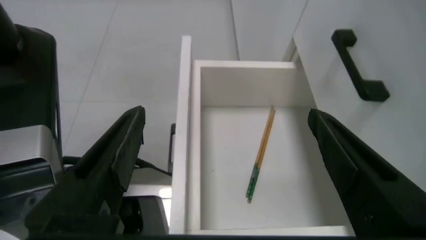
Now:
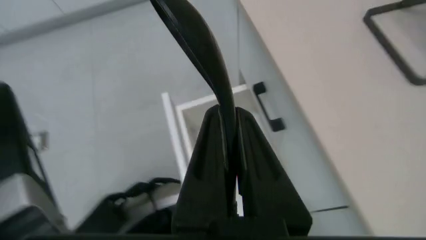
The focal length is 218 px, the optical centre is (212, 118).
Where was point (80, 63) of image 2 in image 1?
[96, 18]
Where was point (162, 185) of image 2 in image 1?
[138, 168]
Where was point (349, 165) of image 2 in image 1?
out of view
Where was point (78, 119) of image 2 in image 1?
[69, 71]
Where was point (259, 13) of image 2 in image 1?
out of view
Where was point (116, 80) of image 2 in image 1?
[127, 46]
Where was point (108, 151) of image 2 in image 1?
[86, 114]
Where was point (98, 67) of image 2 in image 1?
[113, 28]
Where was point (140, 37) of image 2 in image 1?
[168, 15]
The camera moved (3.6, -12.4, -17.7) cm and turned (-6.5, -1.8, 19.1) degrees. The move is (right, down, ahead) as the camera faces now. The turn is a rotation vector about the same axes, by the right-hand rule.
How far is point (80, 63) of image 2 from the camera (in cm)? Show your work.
Same point in image 1: (96, 18)
Lens distortion: small
With the camera's turn undone = (96, 18) rotated by (6.5, 1.8, -19.1) degrees = (68, 34)
Parallax in y = 34 - 63 = -29 px
Pixels from centre = 34 - 118 = -84 px
Depth = (focal length * move down - pixels from centre * move ahead) / parallax = (218 * (-12.4) - (-84) * (-17.7)) / (-29) = (-2703.2 - 1486.8) / (-29) = -4190 / (-29) = 144.5 cm
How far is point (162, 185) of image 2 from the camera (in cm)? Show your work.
Same point in image 1: (138, 168)
Lens distortion: small
With the camera's turn undone = (138, 168) rotated by (6.5, 1.8, -19.1) degrees = (163, 162)
Parallax in y = 162 - 185 = -23 px
Pixels from centre = 162 - 118 = 44 px
Depth = (focal length * move down - pixels from centre * move ahead) / parallax = (218 * (-12.4) - 44 * (-17.7)) / (-23) = (-2703.2 - (-778.8)) / (-23) = -1924.4 / (-23) = 83.7 cm
